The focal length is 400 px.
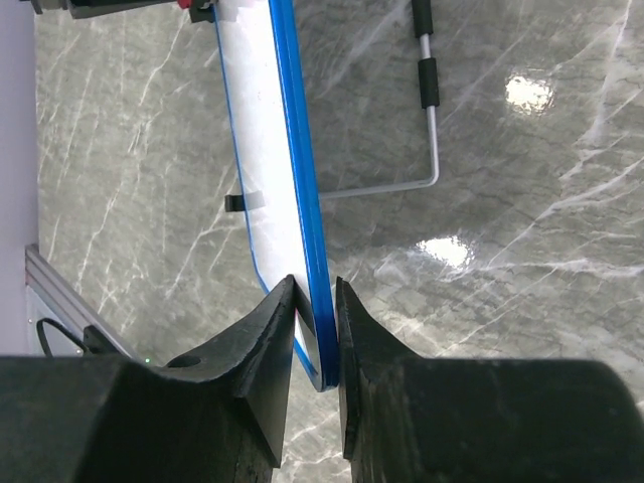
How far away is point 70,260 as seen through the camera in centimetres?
55.2

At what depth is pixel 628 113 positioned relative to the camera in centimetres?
18.6

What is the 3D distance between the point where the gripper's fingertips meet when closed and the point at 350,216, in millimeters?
139

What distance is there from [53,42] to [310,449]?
1.735ft

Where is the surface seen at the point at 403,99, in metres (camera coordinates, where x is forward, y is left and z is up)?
(0.244, -0.045, 0.087)

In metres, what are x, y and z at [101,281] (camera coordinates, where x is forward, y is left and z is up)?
(0.514, 0.300, -0.055)

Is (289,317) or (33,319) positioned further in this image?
(33,319)

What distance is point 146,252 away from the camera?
43.9 cm

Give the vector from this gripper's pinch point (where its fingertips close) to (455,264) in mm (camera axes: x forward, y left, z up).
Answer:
(98, -84, 3)

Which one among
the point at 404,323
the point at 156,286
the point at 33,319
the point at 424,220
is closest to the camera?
the point at 424,220

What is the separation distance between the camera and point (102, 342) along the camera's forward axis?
535 millimetres

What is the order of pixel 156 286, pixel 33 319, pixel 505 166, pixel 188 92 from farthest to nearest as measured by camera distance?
pixel 33 319, pixel 156 286, pixel 188 92, pixel 505 166

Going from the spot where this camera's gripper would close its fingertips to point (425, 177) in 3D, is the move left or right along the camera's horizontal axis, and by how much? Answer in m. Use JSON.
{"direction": "right", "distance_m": 0.065}

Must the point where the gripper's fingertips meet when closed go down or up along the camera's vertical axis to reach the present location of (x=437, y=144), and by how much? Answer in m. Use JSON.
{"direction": "up", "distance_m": 0.076}

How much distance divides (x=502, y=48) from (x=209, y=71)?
0.231 meters

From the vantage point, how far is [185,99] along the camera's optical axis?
353mm

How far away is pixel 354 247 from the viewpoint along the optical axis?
0.939 ft

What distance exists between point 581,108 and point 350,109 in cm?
13.3

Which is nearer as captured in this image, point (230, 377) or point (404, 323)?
point (230, 377)

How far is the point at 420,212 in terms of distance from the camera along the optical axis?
0.253m

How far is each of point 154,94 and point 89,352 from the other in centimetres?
38.0

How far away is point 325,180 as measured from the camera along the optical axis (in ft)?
0.944

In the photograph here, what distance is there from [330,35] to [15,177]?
546mm

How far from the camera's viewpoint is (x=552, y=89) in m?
0.201

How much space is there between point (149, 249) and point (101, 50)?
21.3 centimetres

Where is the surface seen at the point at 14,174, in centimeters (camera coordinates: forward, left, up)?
(55.9, 45.1, 9.3)

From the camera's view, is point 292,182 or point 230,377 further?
point 292,182
